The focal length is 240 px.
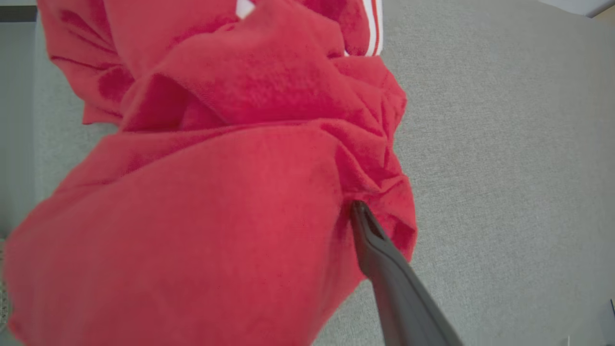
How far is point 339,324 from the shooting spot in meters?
0.144

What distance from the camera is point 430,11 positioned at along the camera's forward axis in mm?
209

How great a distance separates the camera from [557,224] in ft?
0.601

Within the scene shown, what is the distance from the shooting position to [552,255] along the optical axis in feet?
0.580

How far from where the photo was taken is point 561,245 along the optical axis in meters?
0.182

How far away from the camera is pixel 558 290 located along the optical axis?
0.572 ft

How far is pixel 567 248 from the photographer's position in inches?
7.24
